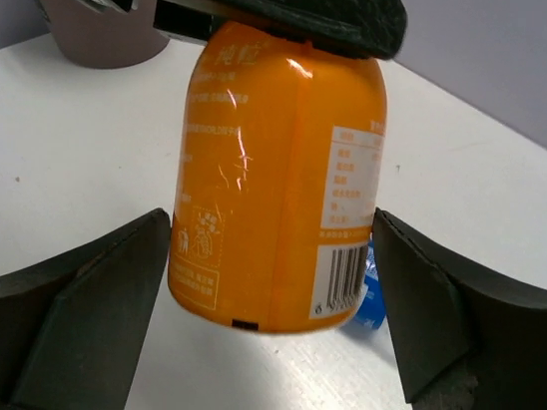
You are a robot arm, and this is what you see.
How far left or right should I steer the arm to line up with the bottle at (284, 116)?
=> Right by 0.006 m.
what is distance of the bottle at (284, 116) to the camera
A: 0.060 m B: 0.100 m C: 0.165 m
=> B
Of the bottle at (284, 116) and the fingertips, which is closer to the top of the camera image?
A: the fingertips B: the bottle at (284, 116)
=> B
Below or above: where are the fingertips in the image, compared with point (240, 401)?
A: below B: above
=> B
